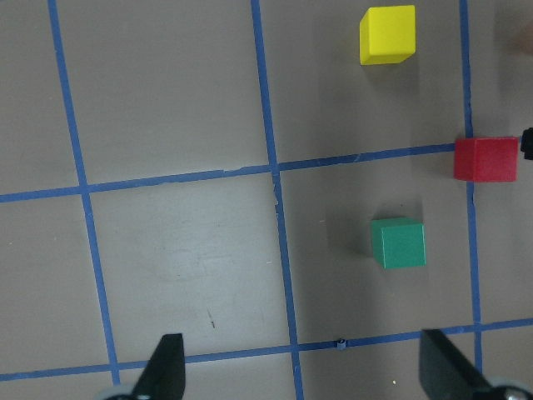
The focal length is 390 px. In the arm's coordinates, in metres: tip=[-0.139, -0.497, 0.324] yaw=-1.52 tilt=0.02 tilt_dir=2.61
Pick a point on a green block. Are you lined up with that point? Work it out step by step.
Green block: at (398, 241)
Going straight down, the gripper lands at: (281, 215)
Offset right in the image ≈ 0.133 m
Offset up in the image ≈ -0.023 m
Image right, in the arm's axes = (cos(yaw), sin(yaw)) = (cos(-1.52), sin(-1.52)) = (0.051, -0.999)
Image up, in the arm's axes = (-sin(yaw), cos(yaw)) = (0.999, 0.051)
Move = offset right · image right + offset up · image up = 0.133 · (0.051, -0.999) + (-0.023) · (0.999, 0.051) = (-0.016, -0.134) m
Target = tip + move = (-0.139, -0.497) + (-0.016, -0.134) = (-0.155, -0.631) m
Length of the move = √((-0.016)² + (-0.134)²) = 0.135 m
Lined up (within 0.02 m)? 0.135 ≥ 0.02, so no
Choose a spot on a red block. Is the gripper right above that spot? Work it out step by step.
Red block: at (484, 158)
Going straight down, the gripper lands at: (281, 215)
Offset right in the image ≈ 0.225 m
Offset up in the image ≈ 0.070 m
Image right, in the arm's axes = (cos(yaw), sin(yaw)) = (cos(-1.52), sin(-1.52)) = (0.051, -0.999)
Image up, in the arm's axes = (-sin(yaw), cos(yaw)) = (0.999, 0.051)
Move = offset right · image right + offset up · image up = 0.225 · (0.051, -0.999) + 0.070 · (0.999, 0.051) = (0.081, -0.221) m
Target = tip + move = (-0.139, -0.497) + (0.081, -0.221) = (-0.058, -0.718) m
Length of the move = √(0.081² + (-0.221)²) = 0.235 m
Lined up (within 0.02 m)? 0.235 ≥ 0.02, so no
